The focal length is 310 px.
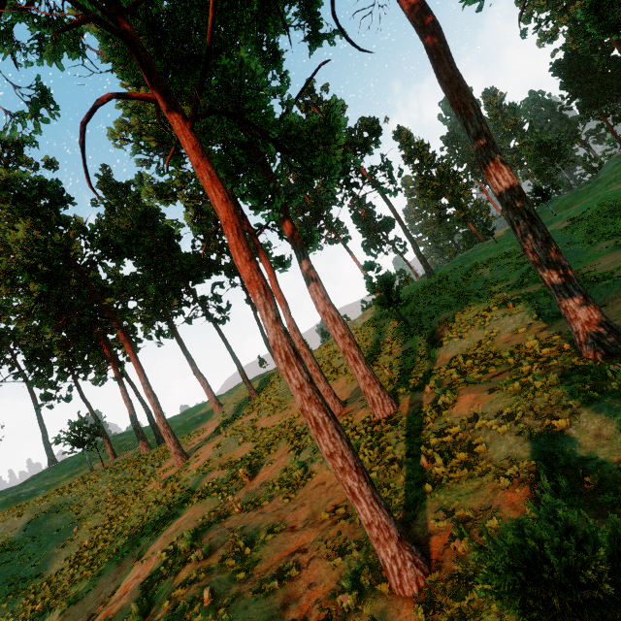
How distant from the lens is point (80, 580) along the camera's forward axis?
14477 millimetres

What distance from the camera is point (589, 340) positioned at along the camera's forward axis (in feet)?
26.9

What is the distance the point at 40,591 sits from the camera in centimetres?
1744

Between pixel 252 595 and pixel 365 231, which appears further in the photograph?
pixel 365 231

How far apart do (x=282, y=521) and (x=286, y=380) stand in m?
6.69

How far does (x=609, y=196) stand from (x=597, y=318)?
31.1 metres

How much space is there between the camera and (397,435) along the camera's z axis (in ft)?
34.1

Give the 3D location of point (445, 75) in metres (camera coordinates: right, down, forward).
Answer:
(3.92, -6.81, 8.99)

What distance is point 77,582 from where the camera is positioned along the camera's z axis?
14.5 metres

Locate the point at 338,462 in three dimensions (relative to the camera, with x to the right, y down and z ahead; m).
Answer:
(0.53, 2.92, 5.96)

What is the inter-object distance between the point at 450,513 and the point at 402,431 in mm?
3873

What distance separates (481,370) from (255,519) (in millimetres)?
9901

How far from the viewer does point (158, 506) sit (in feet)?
58.9

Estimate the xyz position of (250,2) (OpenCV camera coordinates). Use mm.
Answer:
(-1643, -8480, 8547)

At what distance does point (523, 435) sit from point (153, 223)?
3880 cm

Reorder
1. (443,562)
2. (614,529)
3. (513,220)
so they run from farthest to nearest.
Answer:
(513,220) → (443,562) → (614,529)

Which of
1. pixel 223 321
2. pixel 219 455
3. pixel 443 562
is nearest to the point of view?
pixel 443 562

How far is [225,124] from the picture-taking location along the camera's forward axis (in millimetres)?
13102

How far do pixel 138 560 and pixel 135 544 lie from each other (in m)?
2.96

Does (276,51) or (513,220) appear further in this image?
(276,51)

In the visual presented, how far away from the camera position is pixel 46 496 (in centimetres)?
2711

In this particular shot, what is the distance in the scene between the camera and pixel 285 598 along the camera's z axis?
7.04m

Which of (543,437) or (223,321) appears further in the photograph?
(223,321)
